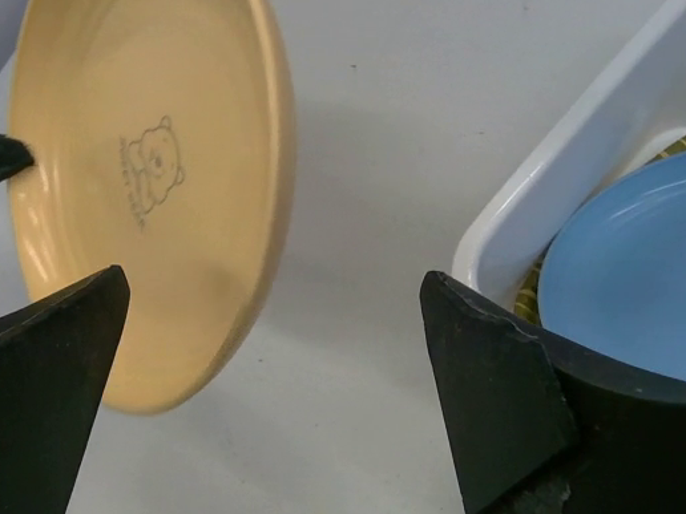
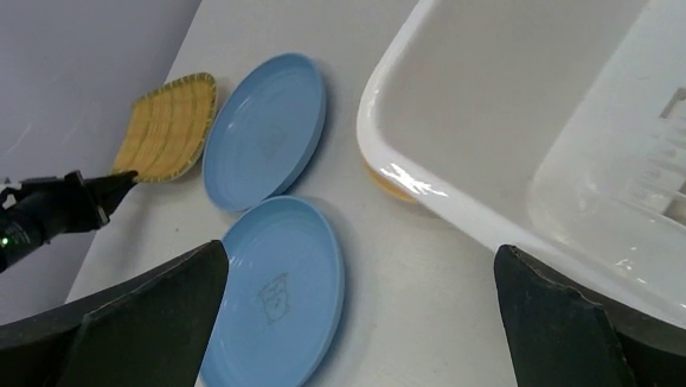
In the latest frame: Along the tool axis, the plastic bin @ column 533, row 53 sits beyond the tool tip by 15 cm.
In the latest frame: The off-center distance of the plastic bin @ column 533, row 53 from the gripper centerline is 9 cm to the right.
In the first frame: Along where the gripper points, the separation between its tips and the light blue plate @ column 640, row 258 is 11 cm.
